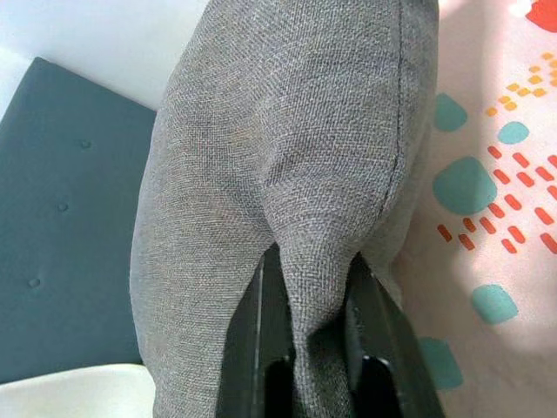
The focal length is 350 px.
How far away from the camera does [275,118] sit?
0.328ft

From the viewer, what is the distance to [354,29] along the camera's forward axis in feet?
0.33

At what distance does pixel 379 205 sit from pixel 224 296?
0.189 ft

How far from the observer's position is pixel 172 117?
0.14 metres

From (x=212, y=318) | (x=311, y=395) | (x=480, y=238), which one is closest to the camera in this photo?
(x=311, y=395)

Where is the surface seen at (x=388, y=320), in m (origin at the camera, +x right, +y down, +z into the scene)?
(0.022, 0.023, 0.070)

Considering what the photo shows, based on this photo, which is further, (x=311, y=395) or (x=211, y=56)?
(x=211, y=56)

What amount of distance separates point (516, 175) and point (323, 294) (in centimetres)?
12.9

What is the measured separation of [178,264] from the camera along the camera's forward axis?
130mm

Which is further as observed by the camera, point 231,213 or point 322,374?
point 231,213

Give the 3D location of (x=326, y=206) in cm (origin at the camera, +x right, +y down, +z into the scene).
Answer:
(1.1, 0.1, 8.1)

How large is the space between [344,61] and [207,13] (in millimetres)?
78

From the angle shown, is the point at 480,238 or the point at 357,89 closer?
the point at 357,89

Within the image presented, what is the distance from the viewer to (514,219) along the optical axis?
149mm

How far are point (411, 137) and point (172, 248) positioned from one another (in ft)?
0.30

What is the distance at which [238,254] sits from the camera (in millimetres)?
114

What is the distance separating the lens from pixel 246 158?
0.373 ft

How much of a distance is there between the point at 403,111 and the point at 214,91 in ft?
0.23

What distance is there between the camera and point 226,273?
11.5 centimetres

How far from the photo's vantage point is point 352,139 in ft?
0.29

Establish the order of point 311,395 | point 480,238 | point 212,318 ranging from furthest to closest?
point 480,238, point 212,318, point 311,395

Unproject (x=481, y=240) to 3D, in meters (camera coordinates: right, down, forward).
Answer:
(0.089, 0.016, 0.154)

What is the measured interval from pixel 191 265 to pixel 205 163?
0.04 metres
